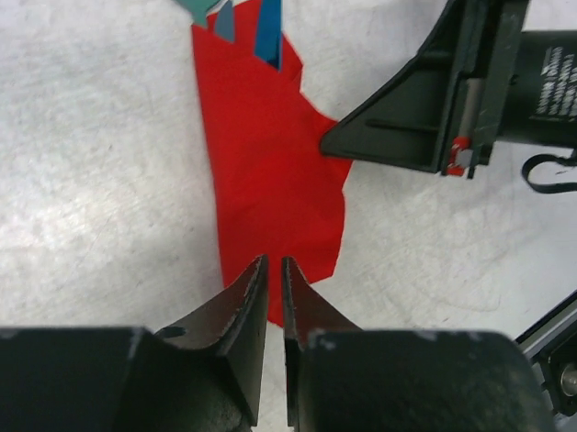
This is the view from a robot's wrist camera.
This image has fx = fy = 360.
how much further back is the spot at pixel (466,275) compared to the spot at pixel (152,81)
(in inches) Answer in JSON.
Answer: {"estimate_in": 3.3}
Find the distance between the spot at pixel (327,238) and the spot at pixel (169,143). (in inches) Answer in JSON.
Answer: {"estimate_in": 4.5}
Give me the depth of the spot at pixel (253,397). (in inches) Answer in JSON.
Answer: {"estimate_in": 3.9}
